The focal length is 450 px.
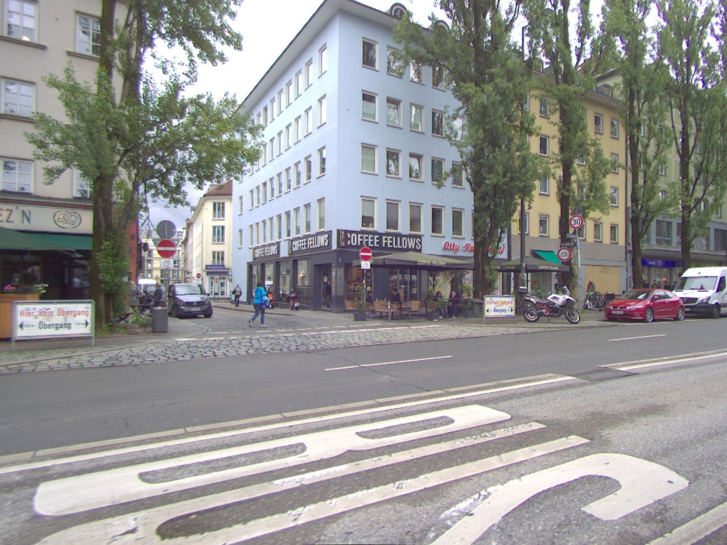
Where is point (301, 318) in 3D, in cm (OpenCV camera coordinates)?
(-267, 191, 1932)

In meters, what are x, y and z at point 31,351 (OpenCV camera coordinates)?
(-7.03, 1.61, 9.42)

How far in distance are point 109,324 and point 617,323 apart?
17.8 meters

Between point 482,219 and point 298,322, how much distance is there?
10.3 meters

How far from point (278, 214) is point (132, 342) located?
2276cm

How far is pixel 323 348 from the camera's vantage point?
10742mm

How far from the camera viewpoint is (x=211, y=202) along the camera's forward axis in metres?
58.4

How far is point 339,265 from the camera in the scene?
24.5m

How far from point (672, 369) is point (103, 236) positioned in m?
14.5

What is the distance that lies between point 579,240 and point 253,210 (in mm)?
26363

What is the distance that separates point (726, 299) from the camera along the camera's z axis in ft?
76.4

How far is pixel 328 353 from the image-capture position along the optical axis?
9.91 meters

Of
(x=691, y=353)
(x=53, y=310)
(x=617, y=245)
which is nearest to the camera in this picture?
(x=691, y=353)

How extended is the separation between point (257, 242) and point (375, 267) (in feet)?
45.1

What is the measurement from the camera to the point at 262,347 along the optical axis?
35.2 ft

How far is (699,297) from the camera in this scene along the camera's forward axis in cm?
2208

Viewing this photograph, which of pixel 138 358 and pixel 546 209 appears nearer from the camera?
pixel 138 358

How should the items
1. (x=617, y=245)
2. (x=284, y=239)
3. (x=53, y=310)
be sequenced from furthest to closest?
(x=617, y=245) > (x=284, y=239) > (x=53, y=310)

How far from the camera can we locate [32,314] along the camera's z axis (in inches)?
381

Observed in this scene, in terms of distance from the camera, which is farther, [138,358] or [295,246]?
[295,246]

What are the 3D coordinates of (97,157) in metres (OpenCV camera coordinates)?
(-6.96, -2.88, 11.71)

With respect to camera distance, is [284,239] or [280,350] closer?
[280,350]

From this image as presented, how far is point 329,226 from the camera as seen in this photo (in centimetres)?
2488
